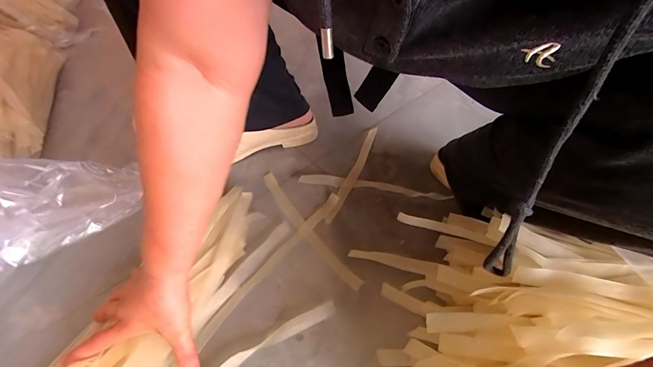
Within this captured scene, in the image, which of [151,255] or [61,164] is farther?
[61,164]

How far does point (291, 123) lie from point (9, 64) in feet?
1.749

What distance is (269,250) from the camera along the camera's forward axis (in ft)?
1.617

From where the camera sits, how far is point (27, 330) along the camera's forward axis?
44.3 centimetres

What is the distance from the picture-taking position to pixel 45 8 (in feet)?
2.918

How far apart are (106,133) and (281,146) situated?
36.5 cm

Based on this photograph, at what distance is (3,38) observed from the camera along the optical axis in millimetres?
692

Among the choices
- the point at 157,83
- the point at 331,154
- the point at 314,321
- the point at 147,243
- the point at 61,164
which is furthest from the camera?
the point at 331,154

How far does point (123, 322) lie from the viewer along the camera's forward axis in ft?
1.224

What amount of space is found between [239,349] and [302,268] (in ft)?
0.420

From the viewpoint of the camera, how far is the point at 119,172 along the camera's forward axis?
519mm

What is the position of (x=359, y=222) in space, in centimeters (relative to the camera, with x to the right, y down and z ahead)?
(5.3, 6.2, 52.3)

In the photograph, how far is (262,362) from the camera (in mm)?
403

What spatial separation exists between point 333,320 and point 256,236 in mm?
168

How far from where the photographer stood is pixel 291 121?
1.986ft

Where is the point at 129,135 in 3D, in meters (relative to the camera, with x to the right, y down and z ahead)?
(-0.391, -0.095, 0.688)

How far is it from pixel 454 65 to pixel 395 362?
0.320m

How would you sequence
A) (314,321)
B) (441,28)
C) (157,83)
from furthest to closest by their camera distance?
(314,321), (157,83), (441,28)

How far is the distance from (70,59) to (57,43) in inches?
2.92

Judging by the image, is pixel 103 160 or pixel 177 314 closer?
pixel 177 314

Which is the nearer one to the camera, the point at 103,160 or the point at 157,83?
the point at 157,83

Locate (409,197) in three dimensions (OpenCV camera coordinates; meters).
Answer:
(0.139, 0.024, 0.550)

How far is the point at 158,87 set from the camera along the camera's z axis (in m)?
0.273
